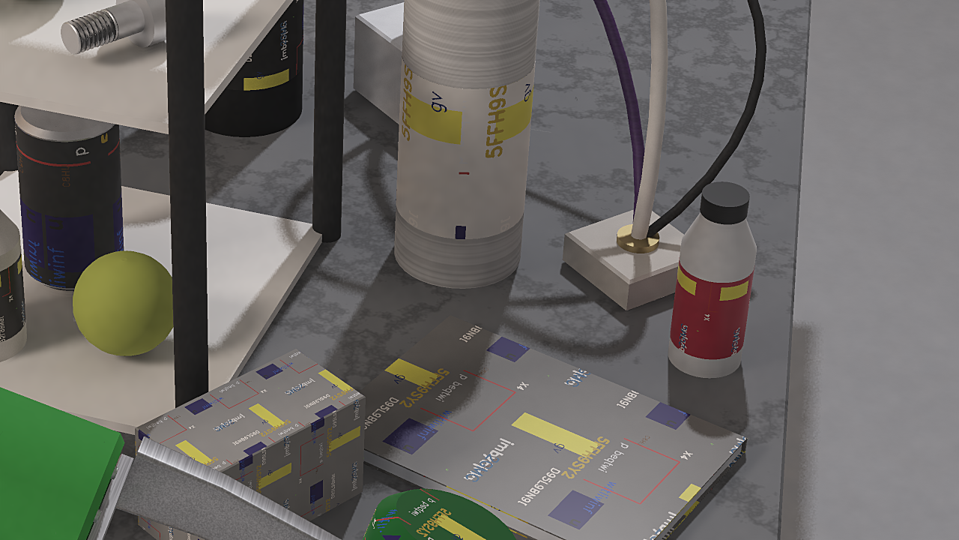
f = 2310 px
1. what is distance between the ball at (124, 303) and the point at (37, 97)
Report lengths in metres. Just the number.
0.18
2. Which has the larger depth value, the point at (37, 97) or the point at (928, 147)?
point at (928, 147)
3. What's the depth to the can at (67, 193), in metres? Just the number.
1.48
4. How far is the point at (932, 115) located from the box at (273, 436), in metres? Just the number.
2.52
5. What's the distance from my viewpoint to the bolt at (117, 25), in metres? Just the number.
1.33
